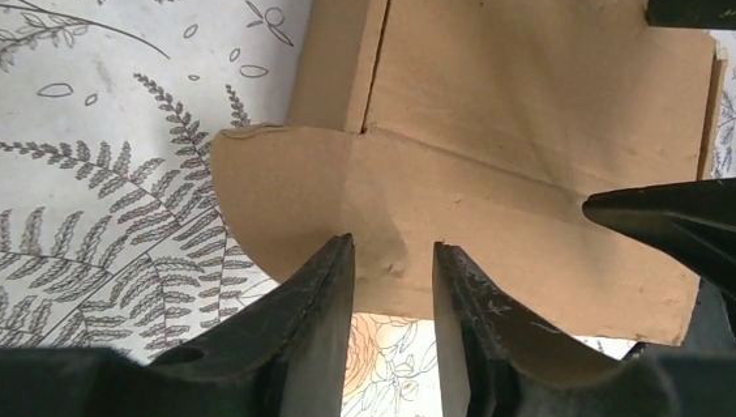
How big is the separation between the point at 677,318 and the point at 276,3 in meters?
0.214

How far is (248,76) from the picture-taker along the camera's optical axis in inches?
7.59

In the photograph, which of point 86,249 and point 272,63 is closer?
point 86,249

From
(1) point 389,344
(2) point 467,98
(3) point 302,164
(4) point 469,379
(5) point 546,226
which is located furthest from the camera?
(1) point 389,344

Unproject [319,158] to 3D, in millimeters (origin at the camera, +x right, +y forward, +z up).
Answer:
(-13, 150, 13)

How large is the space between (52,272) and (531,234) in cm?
15.0

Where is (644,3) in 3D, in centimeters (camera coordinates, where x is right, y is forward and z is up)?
(11.1, 21.5, 8.2)

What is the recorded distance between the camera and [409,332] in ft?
0.769

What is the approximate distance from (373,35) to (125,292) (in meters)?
0.109

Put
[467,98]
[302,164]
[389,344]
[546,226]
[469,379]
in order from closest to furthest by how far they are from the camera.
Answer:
[469,379] → [302,164] → [467,98] → [546,226] → [389,344]

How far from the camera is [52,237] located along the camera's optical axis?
16.9 cm

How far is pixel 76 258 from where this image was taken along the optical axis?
0.564 ft

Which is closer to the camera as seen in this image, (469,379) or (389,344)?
(469,379)

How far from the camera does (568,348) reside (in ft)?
0.256

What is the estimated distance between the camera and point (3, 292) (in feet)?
0.538

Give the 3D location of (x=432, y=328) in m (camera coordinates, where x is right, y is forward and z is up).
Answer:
(0.028, 0.240, -0.051)

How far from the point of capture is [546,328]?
0.088m

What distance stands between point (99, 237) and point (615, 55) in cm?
19.1

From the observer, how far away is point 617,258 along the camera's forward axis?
0.216 meters

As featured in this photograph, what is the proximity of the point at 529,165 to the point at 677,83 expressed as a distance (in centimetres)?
9.6

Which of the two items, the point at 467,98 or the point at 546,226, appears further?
the point at 546,226

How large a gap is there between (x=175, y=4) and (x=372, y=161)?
0.084 metres

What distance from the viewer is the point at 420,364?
0.239m
